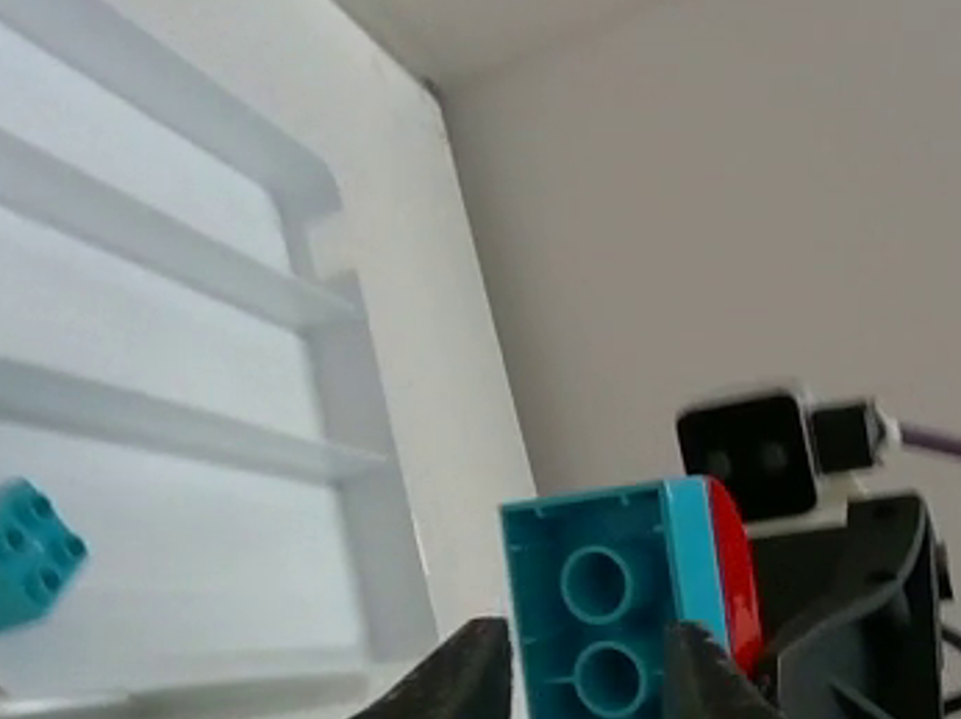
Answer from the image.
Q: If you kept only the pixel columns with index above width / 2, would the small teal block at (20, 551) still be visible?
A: No.
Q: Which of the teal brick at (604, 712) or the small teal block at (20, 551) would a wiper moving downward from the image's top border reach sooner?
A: The small teal block.
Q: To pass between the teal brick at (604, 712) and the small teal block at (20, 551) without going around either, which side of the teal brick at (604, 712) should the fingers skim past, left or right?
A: Left.
